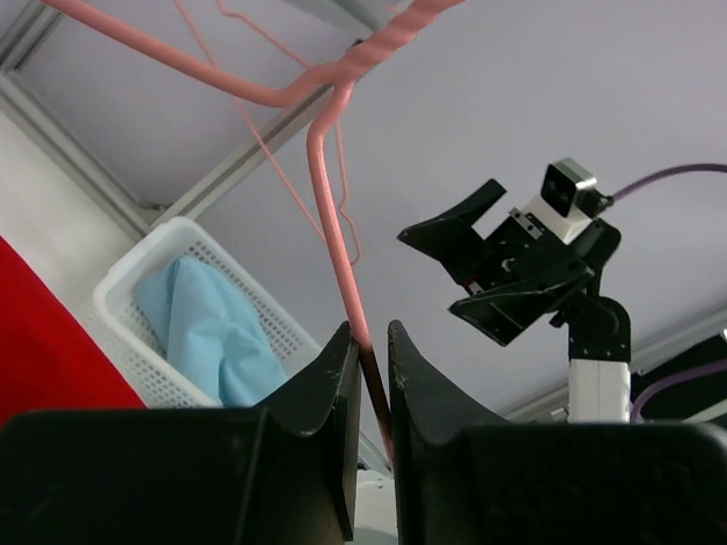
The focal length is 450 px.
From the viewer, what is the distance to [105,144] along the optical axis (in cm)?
75.2

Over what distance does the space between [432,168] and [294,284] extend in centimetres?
31.1

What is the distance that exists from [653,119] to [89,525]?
780mm

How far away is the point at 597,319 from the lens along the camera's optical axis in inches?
17.91

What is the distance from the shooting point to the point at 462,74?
0.633 metres

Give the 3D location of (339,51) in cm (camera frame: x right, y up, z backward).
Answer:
(-3.5, 32.3, -65.8)

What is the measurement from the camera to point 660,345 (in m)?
0.780

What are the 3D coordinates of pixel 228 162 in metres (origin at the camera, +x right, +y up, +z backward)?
(-0.198, 0.161, -0.665)

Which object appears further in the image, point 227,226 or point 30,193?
point 227,226

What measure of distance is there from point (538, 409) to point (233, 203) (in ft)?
2.214

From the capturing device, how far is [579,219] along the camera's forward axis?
16.34 inches

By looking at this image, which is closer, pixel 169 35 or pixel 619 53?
pixel 619 53

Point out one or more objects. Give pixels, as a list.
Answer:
- pink hanger (328, 204)

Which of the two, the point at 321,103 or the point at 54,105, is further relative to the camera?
the point at 54,105

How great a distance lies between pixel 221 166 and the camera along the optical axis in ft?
2.196

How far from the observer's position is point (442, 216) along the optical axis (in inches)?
17.22

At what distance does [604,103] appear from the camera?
63.2 centimetres

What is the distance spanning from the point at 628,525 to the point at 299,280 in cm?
78.4
